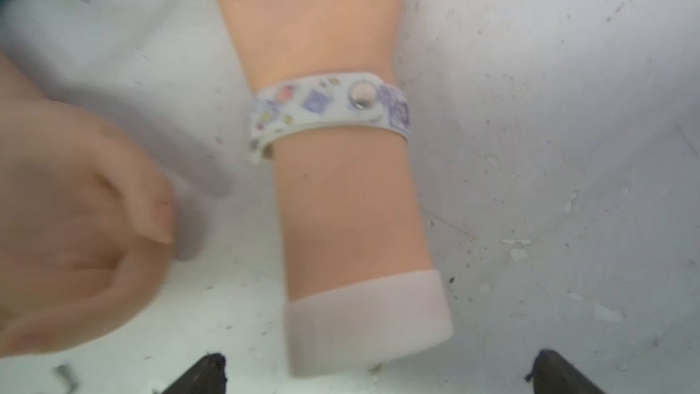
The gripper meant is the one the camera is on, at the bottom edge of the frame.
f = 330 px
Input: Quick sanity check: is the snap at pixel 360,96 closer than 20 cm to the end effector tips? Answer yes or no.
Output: yes
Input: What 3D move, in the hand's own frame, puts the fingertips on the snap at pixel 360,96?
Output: 0.5 cm to the left, then 6.6 cm up, then 3.7 cm forward
